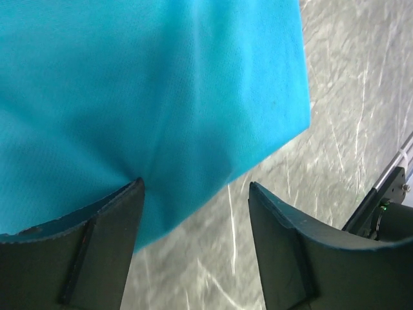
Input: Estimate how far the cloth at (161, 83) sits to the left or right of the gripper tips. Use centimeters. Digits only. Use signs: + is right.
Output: -1.9
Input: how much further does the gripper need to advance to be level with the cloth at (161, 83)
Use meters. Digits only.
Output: 0.039
